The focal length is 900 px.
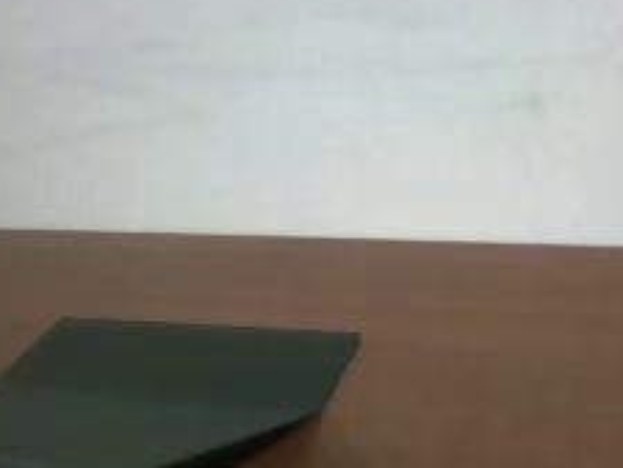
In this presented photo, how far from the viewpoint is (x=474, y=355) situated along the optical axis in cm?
49.3

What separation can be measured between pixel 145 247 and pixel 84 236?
0.069 metres

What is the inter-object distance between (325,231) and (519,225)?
0.143 meters

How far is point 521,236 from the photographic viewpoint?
24.81 inches

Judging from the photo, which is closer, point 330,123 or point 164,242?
point 330,123

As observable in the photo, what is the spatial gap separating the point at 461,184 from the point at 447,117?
48 millimetres

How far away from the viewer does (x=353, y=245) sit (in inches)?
25.72

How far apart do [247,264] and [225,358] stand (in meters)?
0.133

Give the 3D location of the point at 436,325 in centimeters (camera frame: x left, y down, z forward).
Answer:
(-7.4, 5.5, 52.9)

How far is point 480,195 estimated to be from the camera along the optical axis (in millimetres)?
629

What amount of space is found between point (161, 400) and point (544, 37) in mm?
325

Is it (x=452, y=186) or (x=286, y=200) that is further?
(x=286, y=200)

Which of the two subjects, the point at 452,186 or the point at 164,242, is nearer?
the point at 452,186

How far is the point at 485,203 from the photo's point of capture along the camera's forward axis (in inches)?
24.78

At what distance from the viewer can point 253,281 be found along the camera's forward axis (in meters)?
0.615

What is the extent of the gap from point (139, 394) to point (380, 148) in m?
0.253

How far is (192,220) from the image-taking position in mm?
708

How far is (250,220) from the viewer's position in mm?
692

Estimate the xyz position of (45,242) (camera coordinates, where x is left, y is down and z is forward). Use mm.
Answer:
(214, 8, 726)

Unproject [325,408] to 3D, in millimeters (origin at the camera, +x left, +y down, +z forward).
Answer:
(-7, 90, 457)

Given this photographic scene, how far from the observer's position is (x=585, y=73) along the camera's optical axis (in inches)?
22.70
